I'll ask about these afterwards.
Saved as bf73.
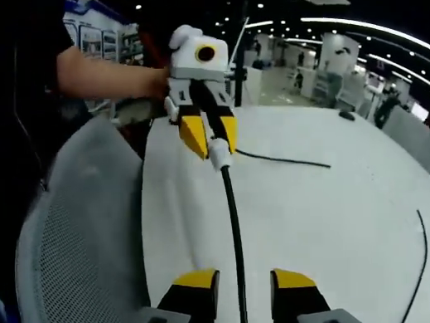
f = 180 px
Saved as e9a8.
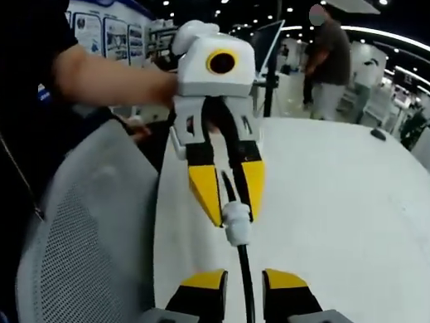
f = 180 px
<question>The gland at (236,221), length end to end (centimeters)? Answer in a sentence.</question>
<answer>At full length, the gland at (236,221) measures close to 3.2 cm.</answer>
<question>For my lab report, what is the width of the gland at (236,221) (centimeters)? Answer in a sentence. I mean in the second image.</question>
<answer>The gland at (236,221) is approximately 1.9 cm in width.</answer>
